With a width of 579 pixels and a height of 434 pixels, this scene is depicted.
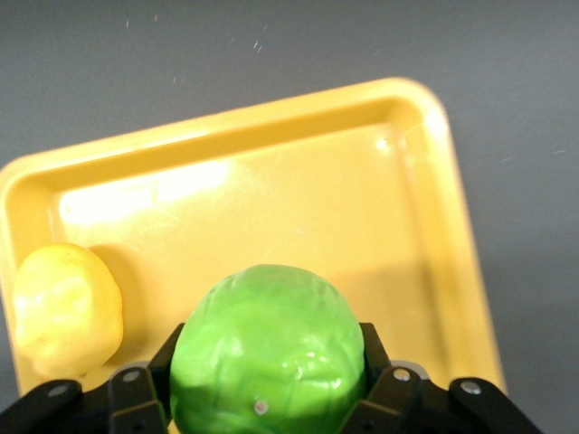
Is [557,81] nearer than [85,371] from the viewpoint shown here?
No

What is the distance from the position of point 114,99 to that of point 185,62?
6.3 centimetres

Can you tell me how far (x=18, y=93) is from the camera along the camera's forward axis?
27.2 centimetres

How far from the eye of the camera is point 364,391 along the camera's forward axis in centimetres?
11.7

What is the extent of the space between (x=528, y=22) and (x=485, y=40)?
36mm

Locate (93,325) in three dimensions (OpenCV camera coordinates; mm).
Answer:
(-130, 71, 228)

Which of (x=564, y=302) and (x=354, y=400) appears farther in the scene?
(x=564, y=302)

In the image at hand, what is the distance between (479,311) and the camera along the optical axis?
23.7 centimetres

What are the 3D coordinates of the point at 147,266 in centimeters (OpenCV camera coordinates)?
(-11.1, 3.7, 26.8)

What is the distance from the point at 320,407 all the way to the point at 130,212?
221 millimetres

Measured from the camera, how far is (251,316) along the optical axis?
0.366 feet

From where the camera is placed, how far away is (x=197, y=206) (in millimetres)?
268

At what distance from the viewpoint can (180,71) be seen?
0.27 m

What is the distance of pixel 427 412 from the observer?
98mm

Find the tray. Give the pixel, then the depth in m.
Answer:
(272, 153), 0.268 m

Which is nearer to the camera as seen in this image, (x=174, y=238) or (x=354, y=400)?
(x=354, y=400)

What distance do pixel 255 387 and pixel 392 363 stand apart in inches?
1.93

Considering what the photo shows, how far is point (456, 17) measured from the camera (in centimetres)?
26.9
